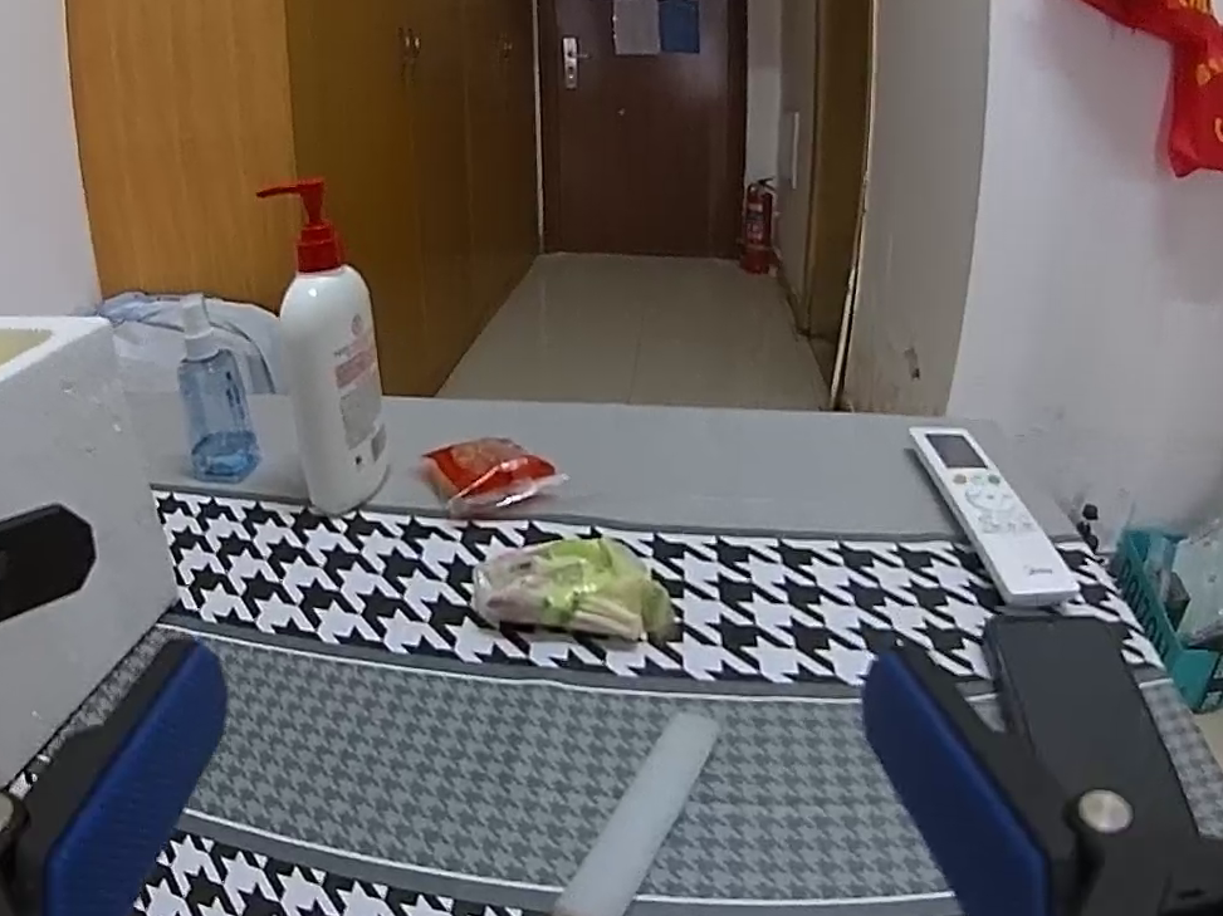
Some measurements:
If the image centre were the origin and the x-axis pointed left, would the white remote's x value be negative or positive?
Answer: negative
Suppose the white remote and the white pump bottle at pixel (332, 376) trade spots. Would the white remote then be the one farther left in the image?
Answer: yes
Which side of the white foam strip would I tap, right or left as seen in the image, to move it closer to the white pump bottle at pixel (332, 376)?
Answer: right
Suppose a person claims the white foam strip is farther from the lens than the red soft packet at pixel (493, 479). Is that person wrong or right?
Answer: wrong
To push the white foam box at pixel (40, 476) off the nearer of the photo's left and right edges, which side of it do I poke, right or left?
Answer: right
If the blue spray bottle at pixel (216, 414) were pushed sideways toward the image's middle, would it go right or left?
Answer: right
